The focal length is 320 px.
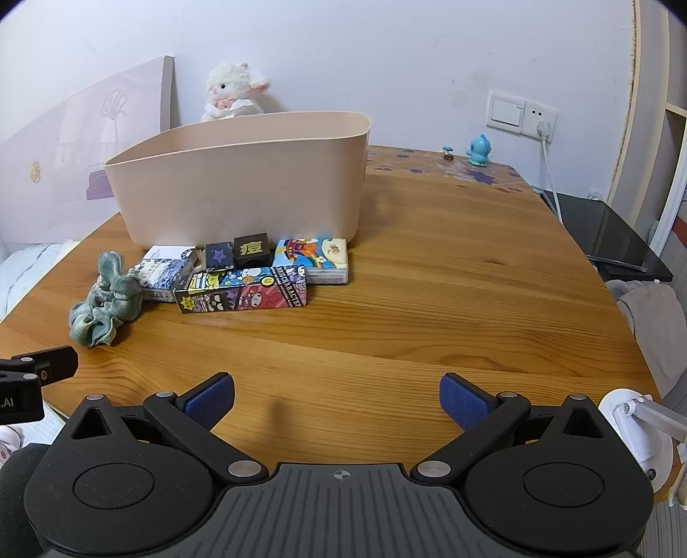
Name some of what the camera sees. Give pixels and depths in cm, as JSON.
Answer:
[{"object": "blue-and-white box", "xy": [163, 275], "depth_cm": 25.6}, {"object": "long cartoon box", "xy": [241, 292], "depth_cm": 24.6}, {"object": "tissue pack", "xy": [318, 258], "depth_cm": 27.2}, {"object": "blue figurine", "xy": [479, 150], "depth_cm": 57.3}, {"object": "small black box", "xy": [251, 251], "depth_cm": 26.4}, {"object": "green scrunchie", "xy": [103, 309], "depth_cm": 22.0}]

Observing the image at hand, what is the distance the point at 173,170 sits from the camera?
246 millimetres

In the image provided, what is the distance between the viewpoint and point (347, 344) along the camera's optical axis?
227 millimetres

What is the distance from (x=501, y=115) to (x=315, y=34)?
445 mm

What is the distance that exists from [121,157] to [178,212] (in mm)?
132

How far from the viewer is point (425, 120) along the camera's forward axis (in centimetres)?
61.4

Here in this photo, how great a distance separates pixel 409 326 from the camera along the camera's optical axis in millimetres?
241

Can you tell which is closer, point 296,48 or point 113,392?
point 113,392

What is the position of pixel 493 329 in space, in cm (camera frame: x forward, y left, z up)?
(23.7, -12.2, -2.2)

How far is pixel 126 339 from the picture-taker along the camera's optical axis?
225mm

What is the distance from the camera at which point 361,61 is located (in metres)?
0.551

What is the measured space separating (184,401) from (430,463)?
0.074 m

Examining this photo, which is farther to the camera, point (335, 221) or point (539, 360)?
point (335, 221)

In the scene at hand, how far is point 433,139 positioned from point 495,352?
0.590 m

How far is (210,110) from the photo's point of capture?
0.561 meters

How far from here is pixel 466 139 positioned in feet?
2.036

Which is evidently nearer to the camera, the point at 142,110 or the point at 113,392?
the point at 113,392

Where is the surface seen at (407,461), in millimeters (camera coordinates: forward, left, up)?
(159, -37, -88)
